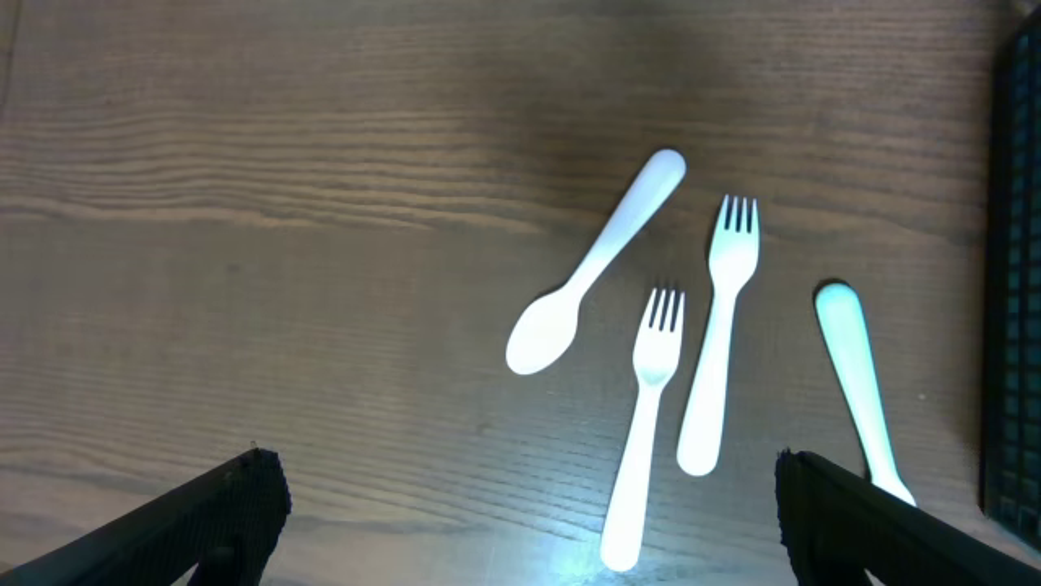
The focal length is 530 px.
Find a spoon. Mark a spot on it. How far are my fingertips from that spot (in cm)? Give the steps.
Where the fingertips would meet: at (518, 480), depth ≈ 9.5 cm
Spoon: at (547, 324), depth ≈ 31.7 cm
Ahead = object depth - fingertip depth = 31.7 - 9.5 = 22.2 cm
Right of the fingertips ≈ 1.5 cm
Down from the fingertips ≈ -1.5 cm
Straight-line distance = √(ahead² + right² + down²) = √(22.2² + 1.5² + (-1.5)²) = 22.3 cm
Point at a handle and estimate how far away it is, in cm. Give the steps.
Position in the image: (706, 404)
Edges: (693, 475), (729, 296)
Size in pixels = √((729 - 693)² + (475 - 296)²) = 183 px
Real size ≈ 10.3 cm
Depth = focal length · real size / size in pixels = 530 · 10.3 / 183 = 29.8 cm
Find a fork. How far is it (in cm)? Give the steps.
Position in the image: (736, 238)
Edges: (694, 475), (744, 199)
Size in pixels = √((744 - 694)² + (475 - 199)²) = 280 px
Real size ≈ 16.0 cm
Depth = focal length · real size / size in pixels = 530 · 16.0 / 280 = 30.3 cm
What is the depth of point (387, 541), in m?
0.326
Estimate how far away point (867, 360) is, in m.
0.284
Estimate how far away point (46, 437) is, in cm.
38.1
